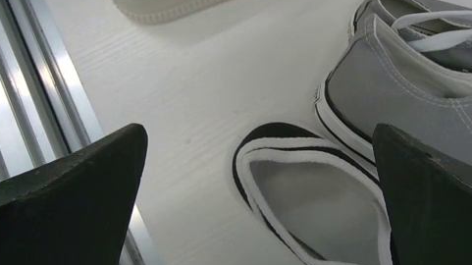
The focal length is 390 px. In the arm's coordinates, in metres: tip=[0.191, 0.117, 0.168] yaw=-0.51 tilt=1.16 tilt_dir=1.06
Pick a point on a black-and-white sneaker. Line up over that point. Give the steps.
Black-and-white sneaker: pixel (321, 203)
Going straight down, the gripper lands at: (261, 155)
Offset right in the picture ≈ 0.044 m
Offset up in the picture ≈ -0.028 m
Picture right, in the arm's axes = (cos(yaw), sin(yaw)) = (cos(-0.51), sin(-0.51)) = (0.873, -0.488)
Picture up, in the arm's axes = (-sin(yaw), cos(yaw)) = (0.488, 0.873)
Move = offset right × picture right + offset up × picture up = 0.044 × (0.873, -0.488) + (-0.028) × (0.488, 0.873) = (0.025, -0.046) m
New position = tip + move = (0.191, 0.117) + (0.025, -0.046) = (0.216, 0.071) m
Length of the move = √(0.025² + (-0.046)²) = 0.052 m
Lined up already (within 0.02 m)? 0.052 ≥ 0.02, so no
